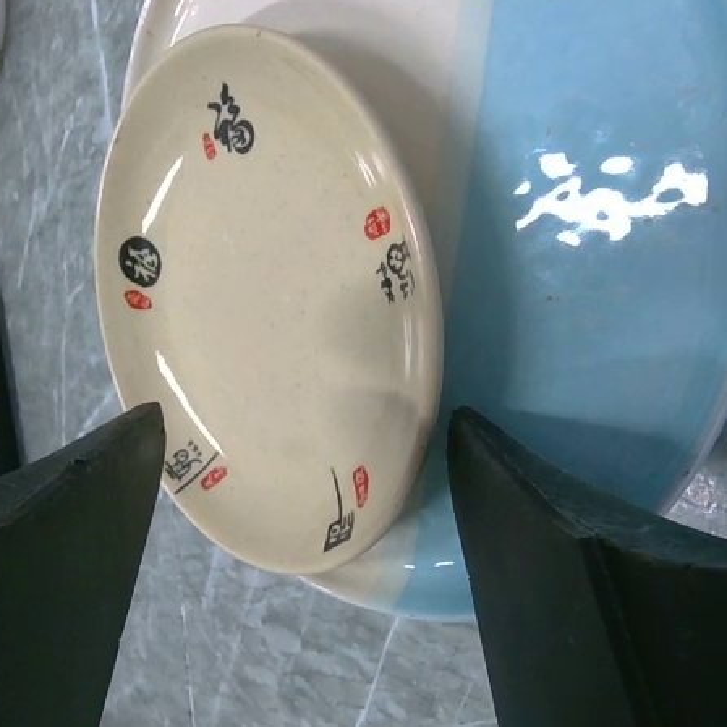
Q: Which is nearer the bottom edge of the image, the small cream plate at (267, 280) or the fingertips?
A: The fingertips are nearer the bottom of the image than the small cream plate at (267, 280).
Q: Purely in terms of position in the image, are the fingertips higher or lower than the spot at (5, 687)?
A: In the image, the fingertips appear higher than the spot at (5, 687).
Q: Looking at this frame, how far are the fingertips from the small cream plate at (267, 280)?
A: The fingertips are 5.6cm from the small cream plate at (267, 280).
